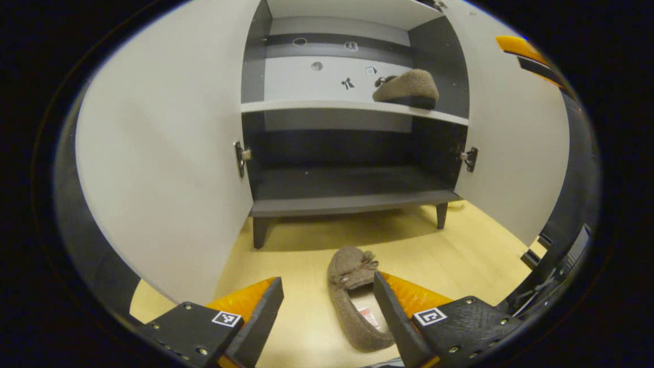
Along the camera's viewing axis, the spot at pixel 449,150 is 39 centimeters out.
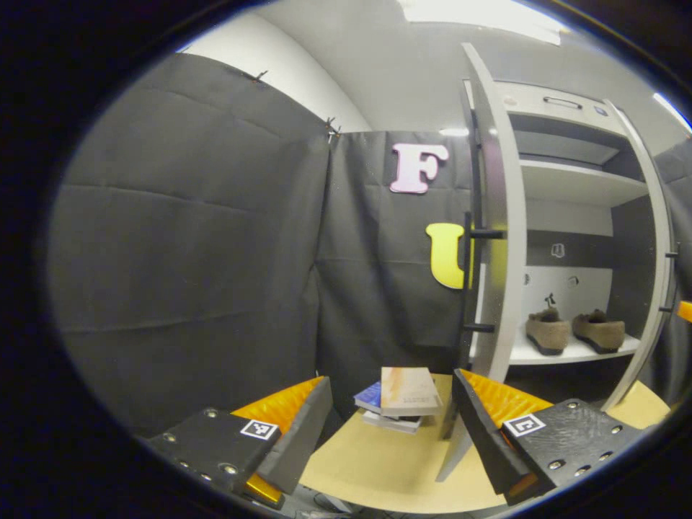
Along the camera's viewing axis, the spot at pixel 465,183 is 102 centimeters out.
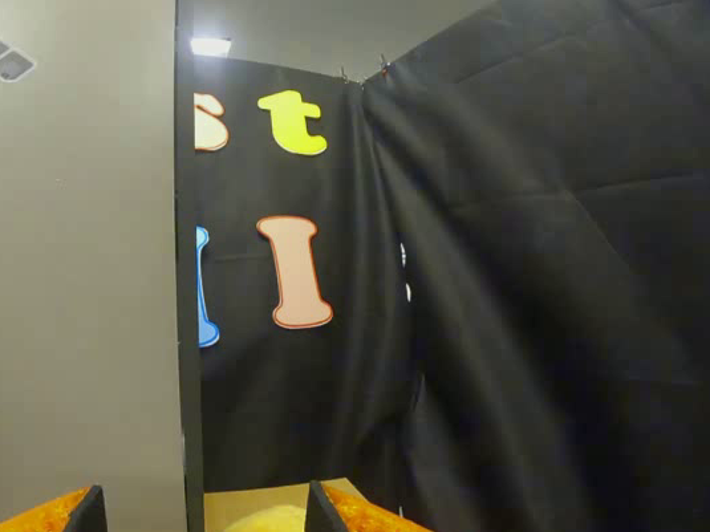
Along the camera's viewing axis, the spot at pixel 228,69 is 105 centimeters out.
